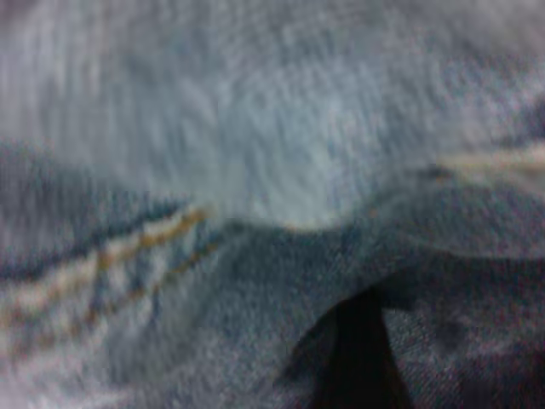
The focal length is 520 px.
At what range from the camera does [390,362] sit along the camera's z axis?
0.093 meters

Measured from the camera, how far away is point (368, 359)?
94mm

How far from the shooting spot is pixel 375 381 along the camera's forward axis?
0.285ft

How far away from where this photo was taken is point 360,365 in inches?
3.61

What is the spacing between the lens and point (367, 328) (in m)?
0.104

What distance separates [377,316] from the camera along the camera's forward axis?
110 millimetres

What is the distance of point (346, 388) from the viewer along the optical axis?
85mm
